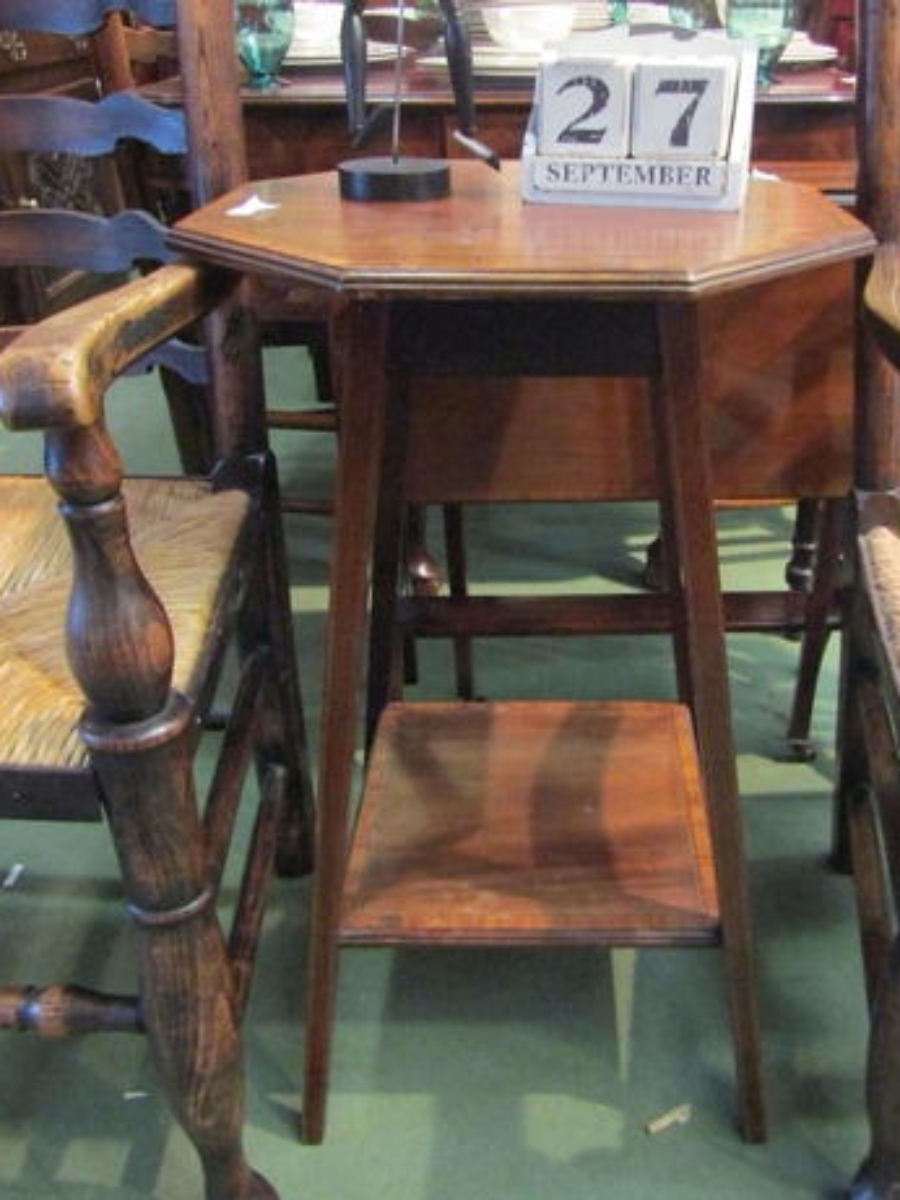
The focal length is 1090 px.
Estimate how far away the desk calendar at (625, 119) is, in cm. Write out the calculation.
Opposite edges: (526, 123), (753, 123)
Actual span ~ 15.9 cm
Apparent span = 753 - 526 = 227 px
Distance from the camera = focal length * actual span / apparent span = 1090 * 15.9 / 227 = 76.3 cm
